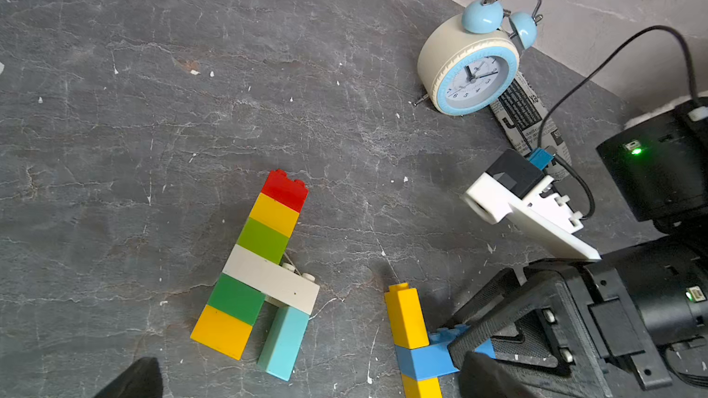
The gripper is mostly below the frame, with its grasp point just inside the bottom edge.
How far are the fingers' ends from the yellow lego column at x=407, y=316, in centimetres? The fingertips are 16.2 cm from the yellow lego column at x=407, y=316.
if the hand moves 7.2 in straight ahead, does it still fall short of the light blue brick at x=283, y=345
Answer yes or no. no
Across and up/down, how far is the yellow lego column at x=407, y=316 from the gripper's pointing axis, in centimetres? To center the yellow lego column at x=407, y=316 on the tool axis, the gripper moves 7.3 cm right and 9.2 cm down.
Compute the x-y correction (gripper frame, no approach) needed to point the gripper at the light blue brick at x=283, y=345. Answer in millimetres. In the gripper frame, pointing the fingers straight at the light blue brick at x=283, y=345 calls for a shift of 18 mm left and 75 mm down.
